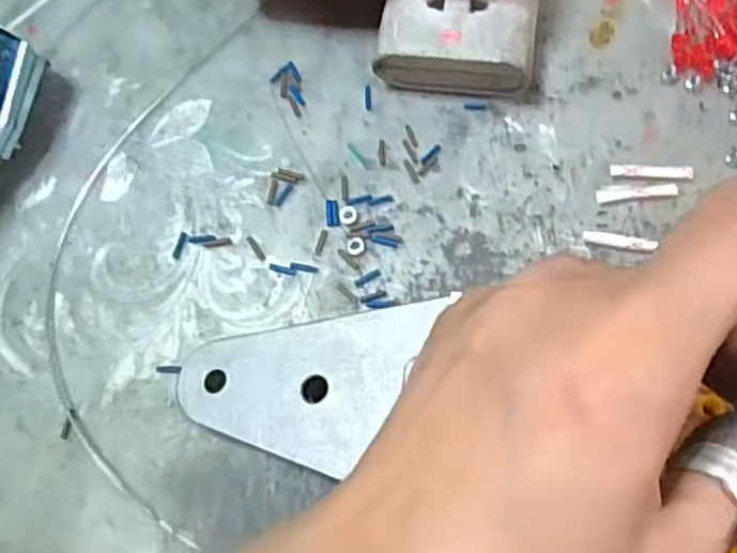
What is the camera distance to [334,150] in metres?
0.29

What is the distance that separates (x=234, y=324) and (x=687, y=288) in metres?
0.19

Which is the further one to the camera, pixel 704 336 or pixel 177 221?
pixel 177 221

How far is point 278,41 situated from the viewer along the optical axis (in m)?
0.31

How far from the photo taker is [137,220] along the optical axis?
0.962ft

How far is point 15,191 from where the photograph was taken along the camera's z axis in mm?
302

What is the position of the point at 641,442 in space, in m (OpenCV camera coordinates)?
(0.046, 0.027, 0.114)

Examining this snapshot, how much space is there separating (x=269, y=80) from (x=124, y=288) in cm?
10.2

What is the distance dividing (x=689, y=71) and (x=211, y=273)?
210 millimetres

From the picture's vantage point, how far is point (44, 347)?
28.5 cm

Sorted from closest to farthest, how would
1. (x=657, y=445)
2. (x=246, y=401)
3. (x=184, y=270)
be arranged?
(x=657, y=445), (x=246, y=401), (x=184, y=270)

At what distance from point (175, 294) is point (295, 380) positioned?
6.5 centimetres

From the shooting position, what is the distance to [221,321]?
27.6 centimetres

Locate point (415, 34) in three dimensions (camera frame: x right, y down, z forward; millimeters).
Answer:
(19, -95, 267)

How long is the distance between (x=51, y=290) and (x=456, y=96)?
175 mm

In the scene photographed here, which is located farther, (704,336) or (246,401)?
(246,401)

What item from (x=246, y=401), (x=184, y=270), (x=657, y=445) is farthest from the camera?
(x=184, y=270)

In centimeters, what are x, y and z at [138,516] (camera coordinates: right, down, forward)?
(-7.6, 8.0, 26.3)

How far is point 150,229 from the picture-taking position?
291mm

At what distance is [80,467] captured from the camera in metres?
0.27

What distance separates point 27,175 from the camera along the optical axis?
303 millimetres

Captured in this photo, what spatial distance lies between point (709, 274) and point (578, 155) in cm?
16.4

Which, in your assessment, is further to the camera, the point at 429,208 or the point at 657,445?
the point at 429,208
